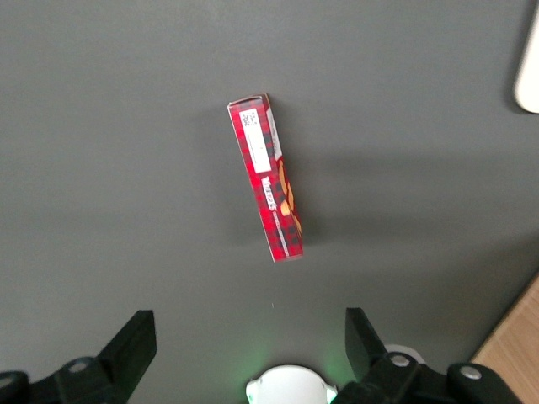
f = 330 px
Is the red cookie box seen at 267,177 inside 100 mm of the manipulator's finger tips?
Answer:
No
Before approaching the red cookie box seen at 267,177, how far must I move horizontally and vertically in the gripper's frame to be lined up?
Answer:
Right: 8 mm and up: 48 mm
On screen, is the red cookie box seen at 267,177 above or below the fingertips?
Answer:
Above
